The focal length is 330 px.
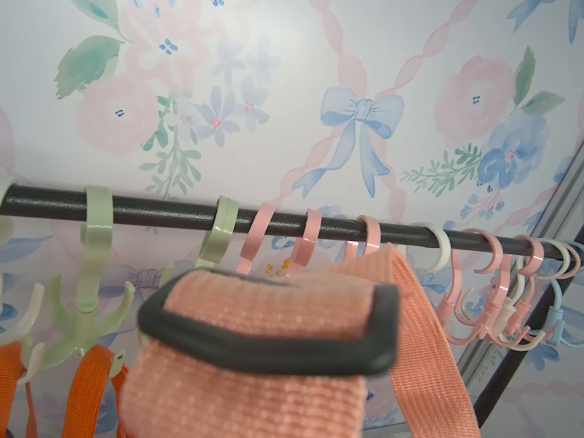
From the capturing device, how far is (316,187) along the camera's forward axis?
0.53 m

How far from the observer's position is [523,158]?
691mm

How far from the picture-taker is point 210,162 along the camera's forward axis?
0.43 metres

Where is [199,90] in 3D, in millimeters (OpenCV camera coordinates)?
(-115, -146, 389)

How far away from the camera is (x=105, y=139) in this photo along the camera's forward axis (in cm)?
35.9

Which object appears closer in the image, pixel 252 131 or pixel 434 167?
pixel 252 131

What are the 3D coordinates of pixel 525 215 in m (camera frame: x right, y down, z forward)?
(0.473, -0.008, 0.763)

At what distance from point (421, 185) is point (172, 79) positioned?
1.478 feet

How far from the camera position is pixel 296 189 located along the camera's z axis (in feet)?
1.68

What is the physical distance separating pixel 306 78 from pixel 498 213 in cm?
50.6

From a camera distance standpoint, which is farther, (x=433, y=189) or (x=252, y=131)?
(x=433, y=189)

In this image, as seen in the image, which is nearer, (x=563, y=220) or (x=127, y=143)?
(x=127, y=143)

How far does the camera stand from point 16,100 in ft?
0.99

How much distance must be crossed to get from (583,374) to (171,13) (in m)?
0.93

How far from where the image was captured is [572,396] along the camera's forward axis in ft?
2.44

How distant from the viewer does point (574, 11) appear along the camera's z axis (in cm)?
59.3

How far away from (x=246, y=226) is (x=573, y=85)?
72.0cm

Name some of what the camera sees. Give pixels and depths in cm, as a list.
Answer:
- pale green hook [85,316]: 20.9 cm
